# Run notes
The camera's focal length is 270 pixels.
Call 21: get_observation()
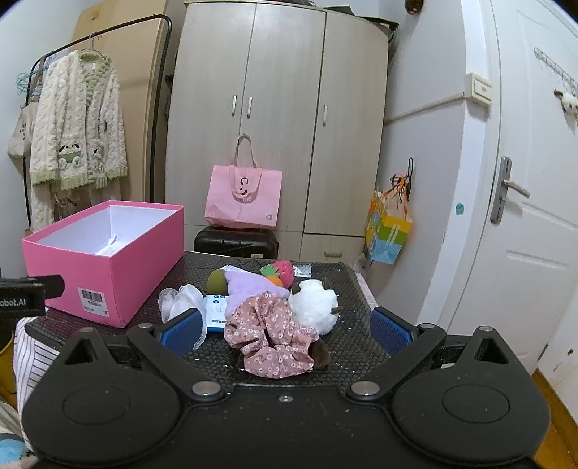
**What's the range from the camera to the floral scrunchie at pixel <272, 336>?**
0.307 m.

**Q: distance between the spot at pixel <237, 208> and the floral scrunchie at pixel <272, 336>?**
0.878 m.

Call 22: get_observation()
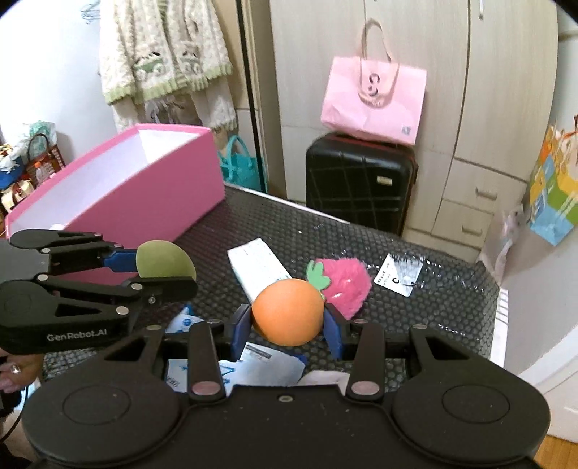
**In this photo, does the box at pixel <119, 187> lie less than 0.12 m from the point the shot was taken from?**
No.

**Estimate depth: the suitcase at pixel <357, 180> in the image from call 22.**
0.795 m.

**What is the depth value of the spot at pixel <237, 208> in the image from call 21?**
1.117 m.

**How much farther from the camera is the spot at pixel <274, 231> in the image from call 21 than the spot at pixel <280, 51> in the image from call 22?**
0.520 m.

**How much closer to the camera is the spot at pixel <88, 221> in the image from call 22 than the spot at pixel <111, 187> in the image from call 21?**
0.954 m.

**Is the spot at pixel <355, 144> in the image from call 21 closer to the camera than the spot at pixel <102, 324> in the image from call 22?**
No.

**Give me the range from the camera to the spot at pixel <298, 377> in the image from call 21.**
0.284 m.

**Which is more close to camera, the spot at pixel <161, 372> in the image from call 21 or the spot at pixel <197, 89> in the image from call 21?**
The spot at pixel <161, 372> in the image from call 21.

